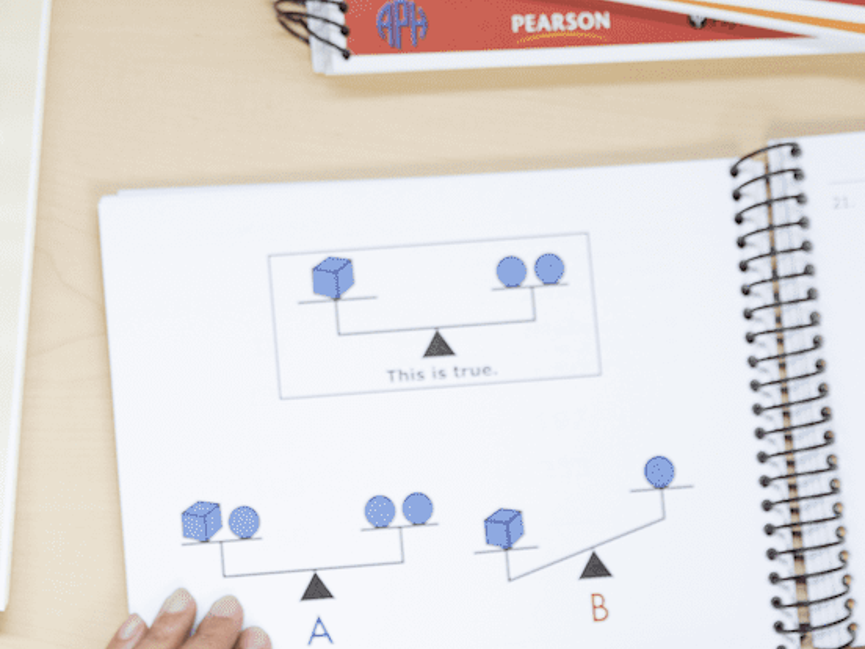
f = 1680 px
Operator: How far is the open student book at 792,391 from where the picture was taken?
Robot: approx. 28 inches
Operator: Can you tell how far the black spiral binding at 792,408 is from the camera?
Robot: approx. 28 inches
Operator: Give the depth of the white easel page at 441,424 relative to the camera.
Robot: approx. 27 inches
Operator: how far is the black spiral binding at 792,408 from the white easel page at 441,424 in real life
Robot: approx. 6 inches
